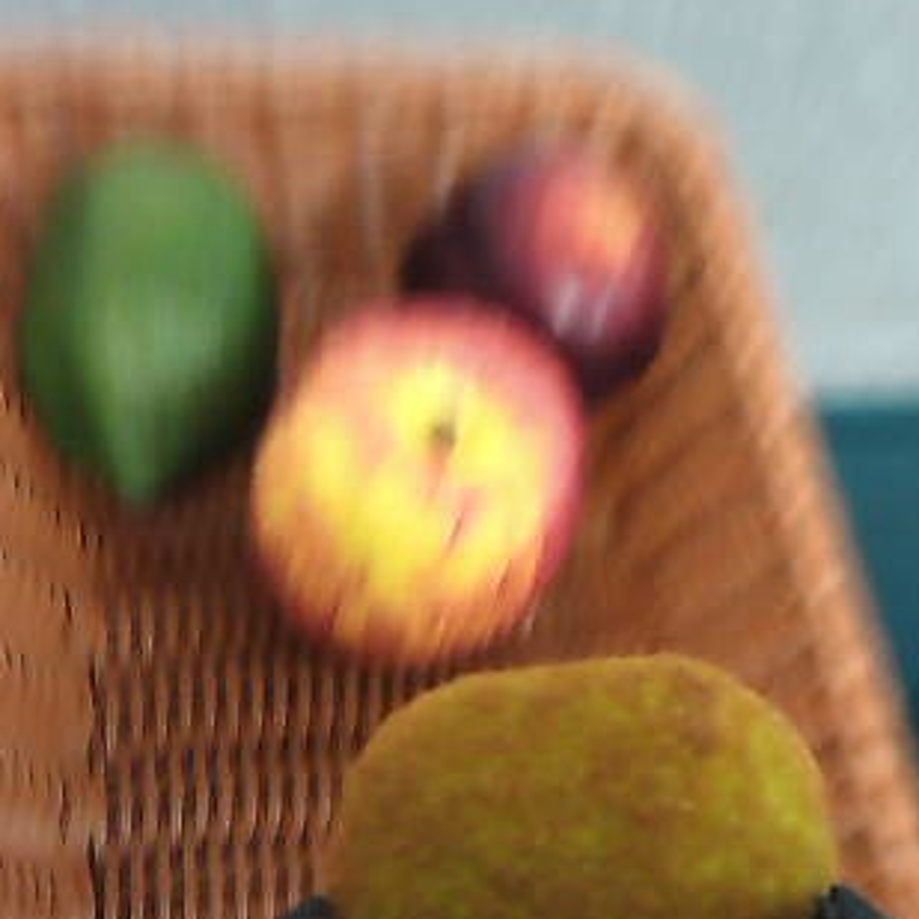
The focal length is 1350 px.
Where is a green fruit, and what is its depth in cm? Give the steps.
Position in the image: (153, 281)
Edge pixels: (148, 144), (148, 501)
Span in the image = 501 - 144 = 357 px
Real span ~ 8.3 cm
Depth = focal length * real span / span in the image = 1350 * 8.3 / 357 = 31.4 cm
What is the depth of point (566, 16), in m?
0.445
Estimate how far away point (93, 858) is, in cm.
28.7
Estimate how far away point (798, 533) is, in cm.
29.9
